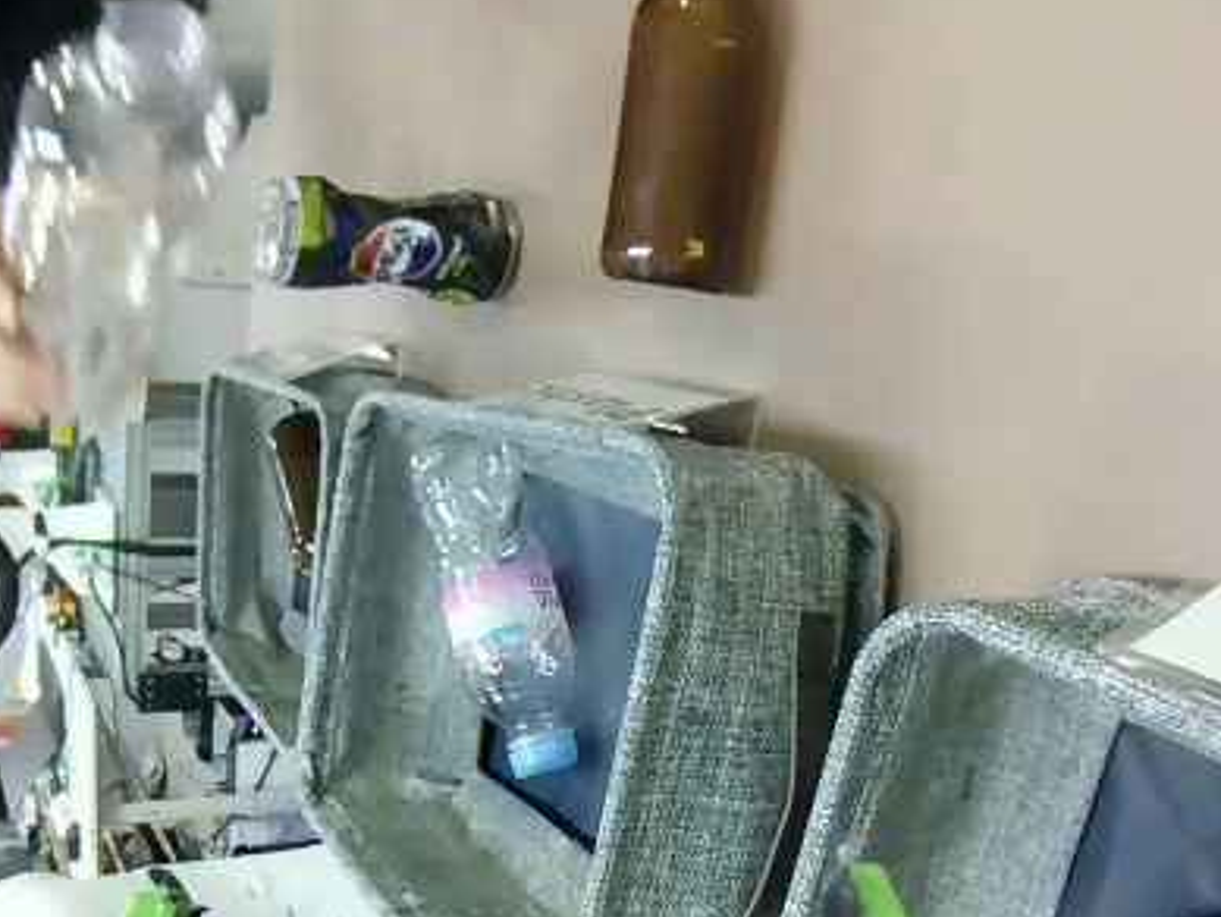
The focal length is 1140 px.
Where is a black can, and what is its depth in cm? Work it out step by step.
Pixel: (390, 240)
Edges: (260, 228), (519, 253)
Apparent size = √((519 − 260)² + (253 − 228)²) = 260 px
Physical size ≈ 13.6 cm
Depth = focal length × physical size ÷ apparent size = 1140 × 13.6 ÷ 260 = 59.6 cm
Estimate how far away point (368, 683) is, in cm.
60.5
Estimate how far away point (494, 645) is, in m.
0.56
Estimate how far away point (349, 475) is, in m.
0.57
